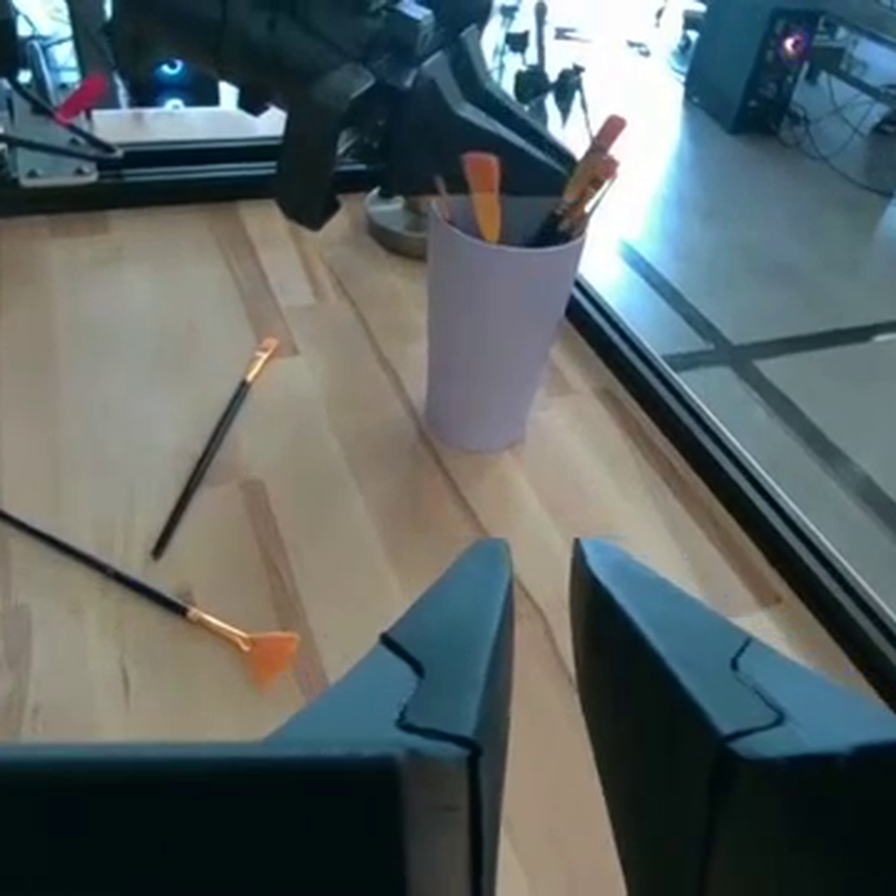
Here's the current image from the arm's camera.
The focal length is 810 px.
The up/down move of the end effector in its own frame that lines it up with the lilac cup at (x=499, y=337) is 3.5cm down.
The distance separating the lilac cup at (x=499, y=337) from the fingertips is 29.3cm.
